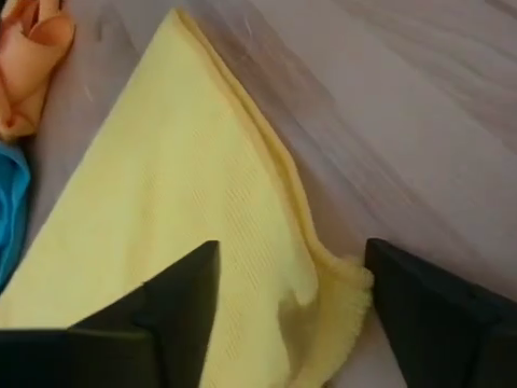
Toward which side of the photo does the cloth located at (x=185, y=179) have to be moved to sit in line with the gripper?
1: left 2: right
2: right
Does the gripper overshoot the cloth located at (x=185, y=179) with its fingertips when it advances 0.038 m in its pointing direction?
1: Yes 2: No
2: No
